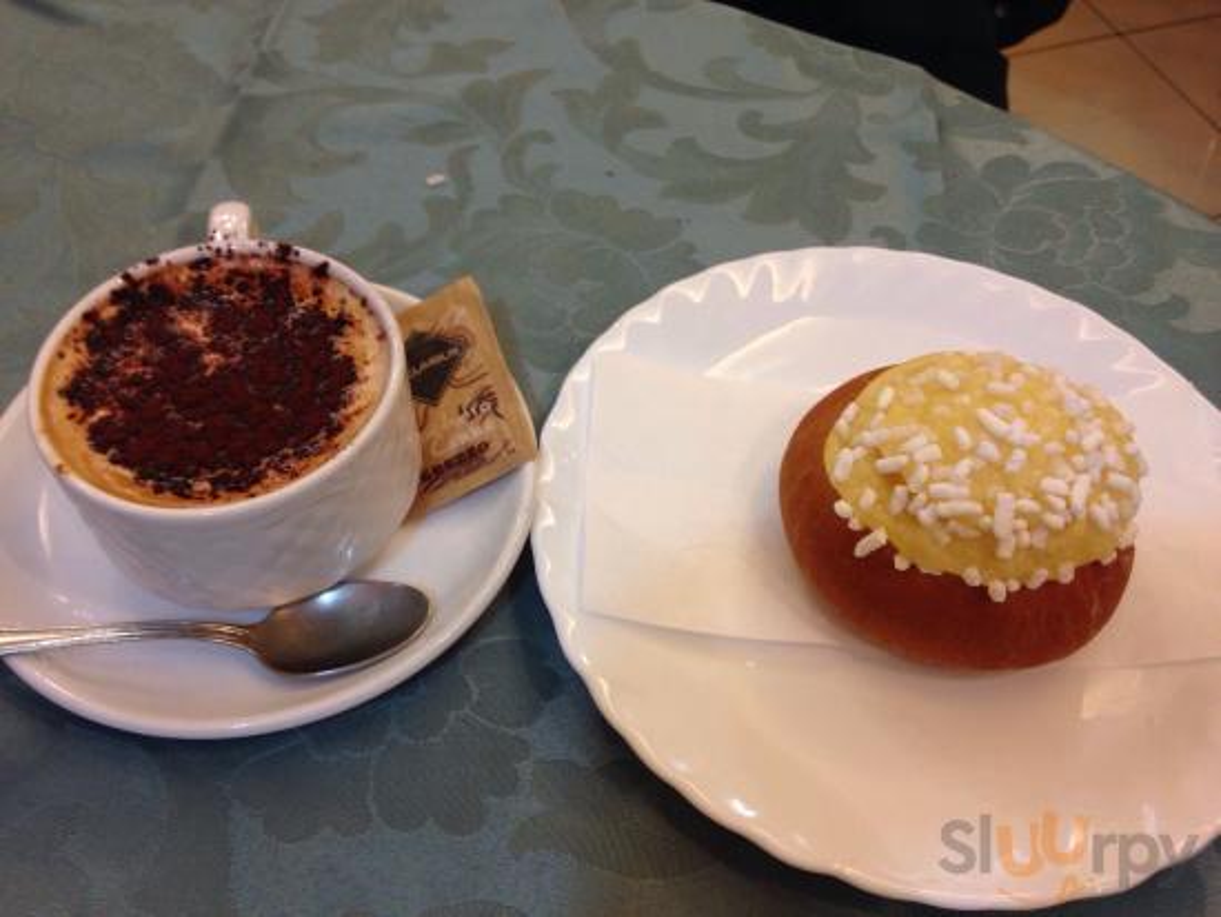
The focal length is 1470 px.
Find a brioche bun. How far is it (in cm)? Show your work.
Position in the image: (926, 596)
Opposite edges: (780, 498), (1073, 649)
Apparent size = √((1073 - 780)² + (649 - 498)²) = 330 px
True size ≈ 8.1 cm
Distance from the camera = focal length · true size / apparent size = 1470 · 8.1 / 330 = 36.1 cm
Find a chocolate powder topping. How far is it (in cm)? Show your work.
Position in the image: (212, 376)
Opposite edges: (61, 394), (351, 358)
Apparent size = √((351 - 61)² + (394 - 358)²) = 292 px
True size ≈ 7.4 cm
Distance from the camera = focal length · true size / apparent size = 1470 · 7.4 / 292 = 37.3 cm
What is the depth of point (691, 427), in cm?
41.3
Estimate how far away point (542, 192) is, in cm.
49.9
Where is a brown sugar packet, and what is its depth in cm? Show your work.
Position in the image: (462, 396)
Opposite edges: (449, 285), (473, 489)
Apparent size = √((473 - 449)² + (489 - 285)²) = 205 px
True size ≈ 5.7 cm
Distance from the camera = focal length · true size / apparent size = 1470 · 5.7 / 205 = 40.9 cm
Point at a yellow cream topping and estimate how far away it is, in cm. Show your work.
Position in the image: (986, 471)
Opposite edges: (824, 447), (1139, 494)
Apparent size = √((1139 - 824)² + (494 - 447)²) = 318 px
True size ≈ 7.8 cm
Distance from the camera = focal length · true size / apparent size = 1470 · 7.8 / 318 = 36.1 cm
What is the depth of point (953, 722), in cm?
36.0
